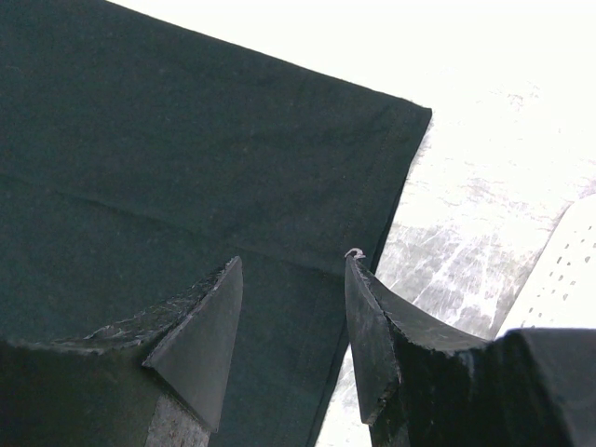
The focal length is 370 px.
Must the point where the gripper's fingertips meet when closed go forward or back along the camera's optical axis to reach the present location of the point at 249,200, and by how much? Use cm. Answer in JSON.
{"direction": "forward", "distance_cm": 8.4}

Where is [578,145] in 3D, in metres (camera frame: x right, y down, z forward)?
(0.181, -0.050, 0.240)

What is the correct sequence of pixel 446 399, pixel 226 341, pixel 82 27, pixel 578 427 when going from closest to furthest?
pixel 578 427, pixel 446 399, pixel 226 341, pixel 82 27

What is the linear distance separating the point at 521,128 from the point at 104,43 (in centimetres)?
27.2

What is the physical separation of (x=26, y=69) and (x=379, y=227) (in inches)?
9.49

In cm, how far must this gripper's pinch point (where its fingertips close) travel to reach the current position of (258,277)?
9.3

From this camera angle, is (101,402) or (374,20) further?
(374,20)

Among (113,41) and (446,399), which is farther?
(113,41)

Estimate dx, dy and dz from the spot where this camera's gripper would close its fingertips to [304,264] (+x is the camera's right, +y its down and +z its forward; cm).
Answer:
(0.4, 0.9, 8.8)

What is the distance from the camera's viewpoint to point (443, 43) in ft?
0.767

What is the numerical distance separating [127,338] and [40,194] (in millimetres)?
210

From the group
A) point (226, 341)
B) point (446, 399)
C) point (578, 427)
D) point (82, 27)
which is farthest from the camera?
point (82, 27)

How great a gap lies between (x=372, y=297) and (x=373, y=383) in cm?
2.3

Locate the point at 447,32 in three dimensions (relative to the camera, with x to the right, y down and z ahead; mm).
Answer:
(91, -122, 233)

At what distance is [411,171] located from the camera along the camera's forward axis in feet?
0.781

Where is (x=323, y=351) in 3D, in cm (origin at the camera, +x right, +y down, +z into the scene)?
(1.2, 8.6, 24.1)

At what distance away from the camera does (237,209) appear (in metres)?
0.233

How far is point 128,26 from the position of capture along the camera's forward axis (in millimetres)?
226

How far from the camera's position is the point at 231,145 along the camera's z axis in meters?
0.231

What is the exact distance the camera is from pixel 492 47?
23.4 cm

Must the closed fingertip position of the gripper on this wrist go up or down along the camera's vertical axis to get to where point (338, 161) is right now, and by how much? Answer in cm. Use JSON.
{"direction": "up", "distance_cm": 5.7}

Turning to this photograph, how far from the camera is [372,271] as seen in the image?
239 millimetres

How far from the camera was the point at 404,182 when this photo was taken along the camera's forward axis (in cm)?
23.8

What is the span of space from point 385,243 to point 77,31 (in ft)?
0.768

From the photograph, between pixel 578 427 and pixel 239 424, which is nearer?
pixel 578 427

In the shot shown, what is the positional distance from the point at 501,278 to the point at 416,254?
6.0 centimetres

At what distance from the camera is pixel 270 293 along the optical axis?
23.8cm
